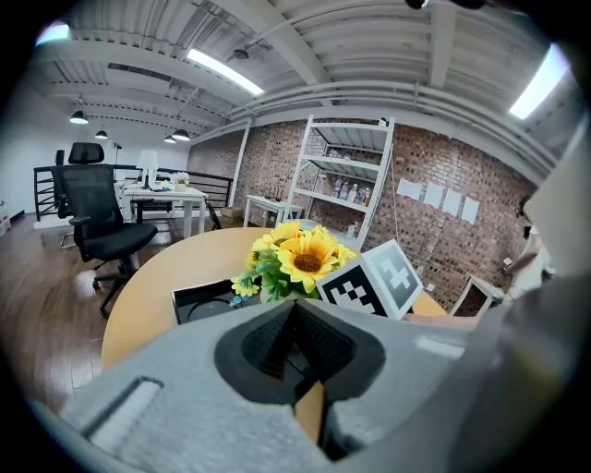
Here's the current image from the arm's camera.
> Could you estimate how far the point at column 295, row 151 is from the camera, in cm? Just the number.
234.7
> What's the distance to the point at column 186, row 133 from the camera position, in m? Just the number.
2.656
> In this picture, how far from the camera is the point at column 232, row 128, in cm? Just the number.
332.5
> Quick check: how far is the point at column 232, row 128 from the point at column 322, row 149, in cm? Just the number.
313.7
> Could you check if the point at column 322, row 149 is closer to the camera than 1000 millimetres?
no
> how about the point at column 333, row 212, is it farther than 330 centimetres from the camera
no
